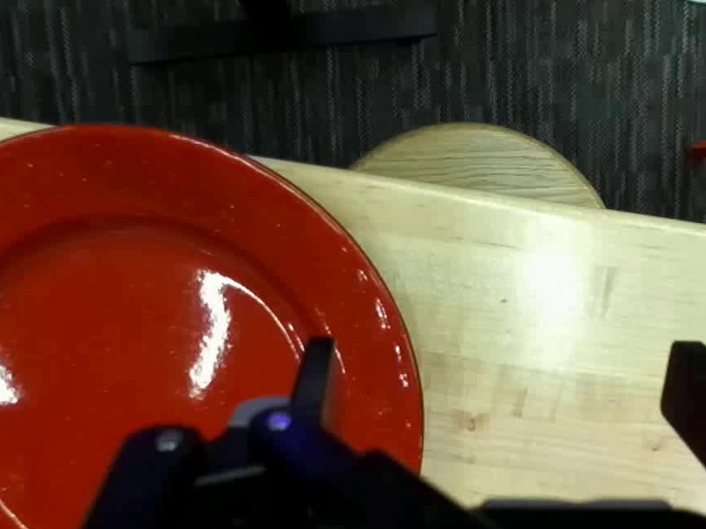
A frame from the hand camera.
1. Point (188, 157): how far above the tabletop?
about 2.0 cm
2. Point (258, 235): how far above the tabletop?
about 1.6 cm
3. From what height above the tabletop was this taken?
about 27.9 cm
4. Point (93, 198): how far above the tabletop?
about 1.6 cm
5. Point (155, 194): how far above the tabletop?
about 1.5 cm
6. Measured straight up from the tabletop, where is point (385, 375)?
about 2.2 cm
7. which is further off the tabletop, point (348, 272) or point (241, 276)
point (348, 272)
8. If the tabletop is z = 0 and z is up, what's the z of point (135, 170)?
about 1.8 cm
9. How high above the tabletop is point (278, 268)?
about 1.5 cm
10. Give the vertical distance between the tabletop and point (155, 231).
about 0.0 cm
